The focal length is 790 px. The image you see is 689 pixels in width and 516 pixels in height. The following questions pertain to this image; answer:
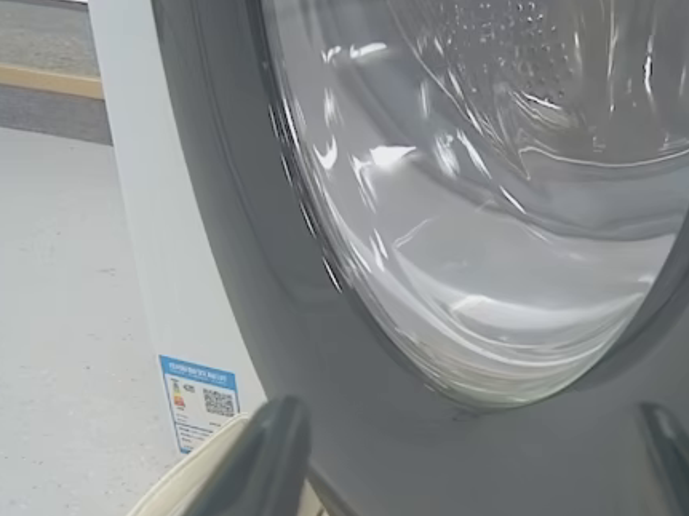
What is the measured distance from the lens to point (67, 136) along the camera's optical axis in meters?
1.433

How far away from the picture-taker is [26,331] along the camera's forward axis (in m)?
0.938

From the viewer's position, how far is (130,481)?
72.5cm

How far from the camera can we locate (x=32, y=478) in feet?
2.415

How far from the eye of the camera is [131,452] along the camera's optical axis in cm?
76.0

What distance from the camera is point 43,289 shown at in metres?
1.010

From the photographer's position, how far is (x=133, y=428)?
78.8cm

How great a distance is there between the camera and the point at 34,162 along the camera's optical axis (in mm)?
1336

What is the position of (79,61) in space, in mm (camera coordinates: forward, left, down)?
(1375, 414, -307)

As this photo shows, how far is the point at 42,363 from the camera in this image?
2.897 feet
